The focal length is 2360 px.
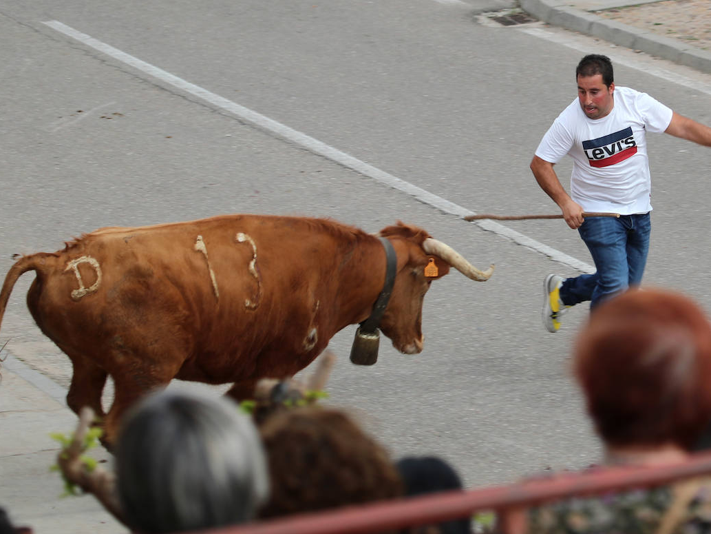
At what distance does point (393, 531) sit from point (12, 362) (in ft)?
27.1

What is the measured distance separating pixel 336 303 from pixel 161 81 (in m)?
9.62

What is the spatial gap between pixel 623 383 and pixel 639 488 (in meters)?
0.22

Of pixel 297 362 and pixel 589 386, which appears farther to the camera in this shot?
pixel 297 362

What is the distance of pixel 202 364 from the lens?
1065 cm

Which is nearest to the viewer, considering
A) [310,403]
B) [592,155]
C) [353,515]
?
[353,515]

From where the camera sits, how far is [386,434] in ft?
37.8

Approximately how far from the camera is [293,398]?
6096 millimetres

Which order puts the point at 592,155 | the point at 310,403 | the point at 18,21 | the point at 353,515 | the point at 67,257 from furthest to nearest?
1. the point at 18,21
2. the point at 592,155
3. the point at 67,257
4. the point at 310,403
5. the point at 353,515

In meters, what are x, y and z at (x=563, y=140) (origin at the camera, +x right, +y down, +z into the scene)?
(1.14, -0.69, 12.97)

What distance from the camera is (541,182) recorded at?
1310cm

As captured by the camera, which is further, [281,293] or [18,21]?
[18,21]

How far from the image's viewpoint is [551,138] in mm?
13003

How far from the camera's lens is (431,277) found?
1152cm

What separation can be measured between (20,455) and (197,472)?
6.83m

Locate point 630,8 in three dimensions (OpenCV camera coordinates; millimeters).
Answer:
(2717, -2554, 23390)

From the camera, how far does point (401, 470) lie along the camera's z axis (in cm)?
558

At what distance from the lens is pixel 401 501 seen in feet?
14.8

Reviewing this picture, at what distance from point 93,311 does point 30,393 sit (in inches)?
91.1

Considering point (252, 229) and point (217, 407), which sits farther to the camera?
point (252, 229)

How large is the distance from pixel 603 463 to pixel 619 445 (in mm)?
253

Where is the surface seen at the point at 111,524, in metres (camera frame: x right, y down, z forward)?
(-1.03, 1.08, 9.89)

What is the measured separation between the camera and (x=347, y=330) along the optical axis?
13868 millimetres
